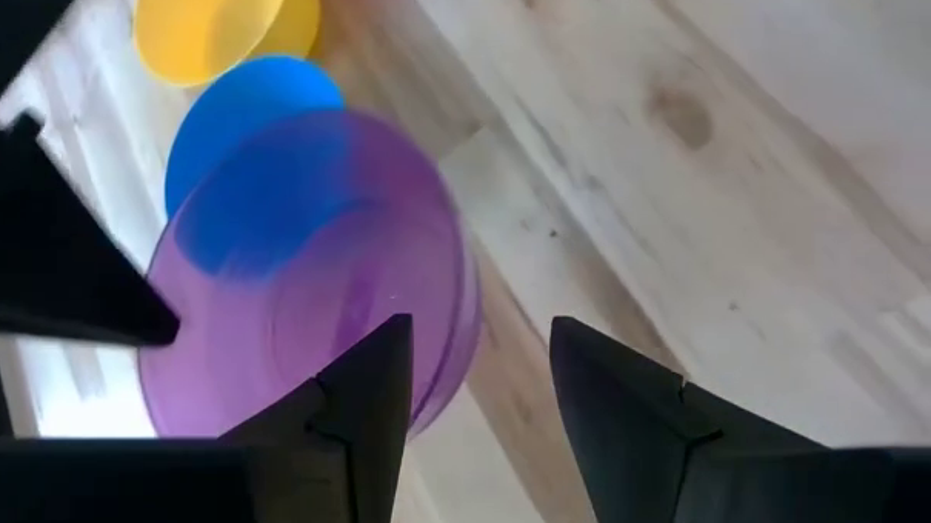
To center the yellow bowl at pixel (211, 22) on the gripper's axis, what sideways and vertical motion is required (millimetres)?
left: 170 millimetres / up: 93 millimetres
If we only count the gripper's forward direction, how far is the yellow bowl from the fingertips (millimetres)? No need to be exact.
278 millimetres
